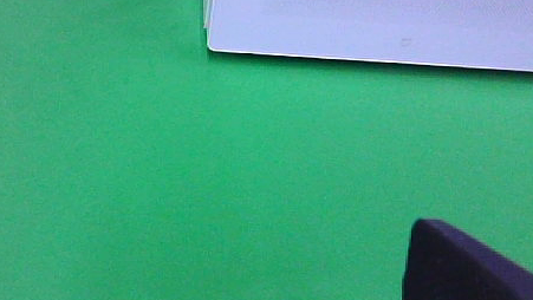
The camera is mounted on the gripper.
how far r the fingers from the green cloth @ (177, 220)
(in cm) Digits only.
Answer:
27.9
